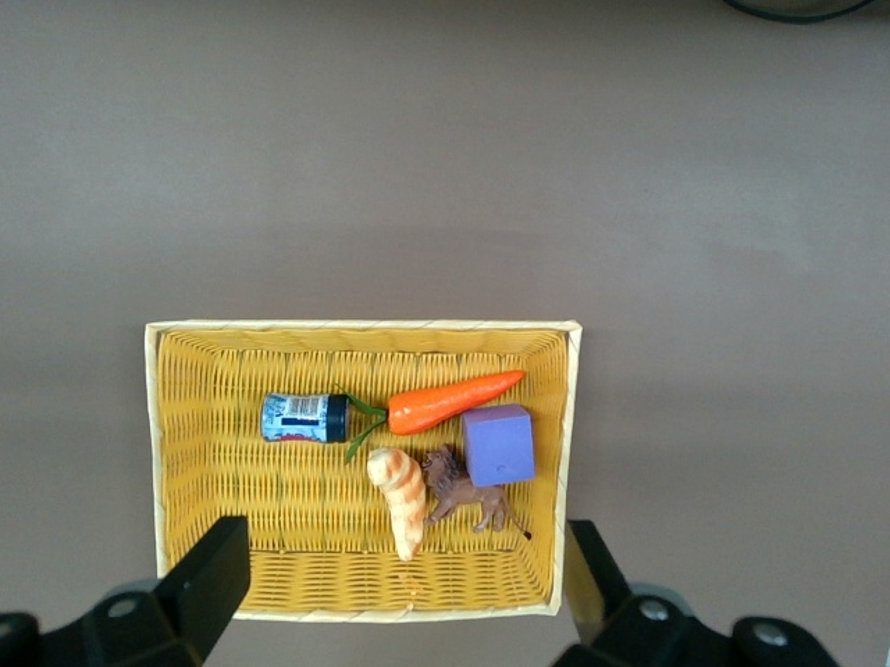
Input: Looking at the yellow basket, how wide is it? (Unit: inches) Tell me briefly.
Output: Maybe 14.9 inches.
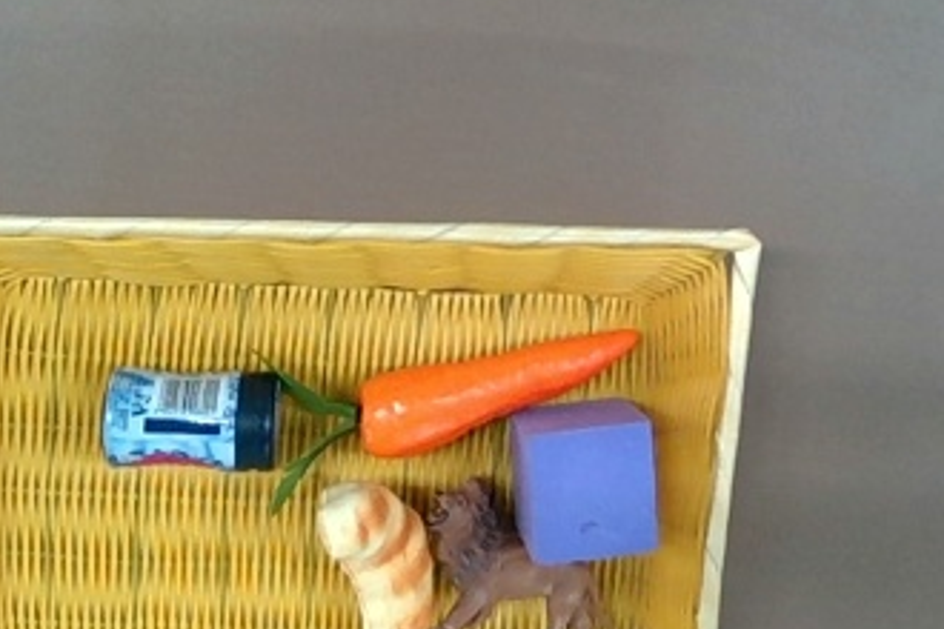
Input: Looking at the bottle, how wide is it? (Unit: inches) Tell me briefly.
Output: Maybe 1.6 inches.
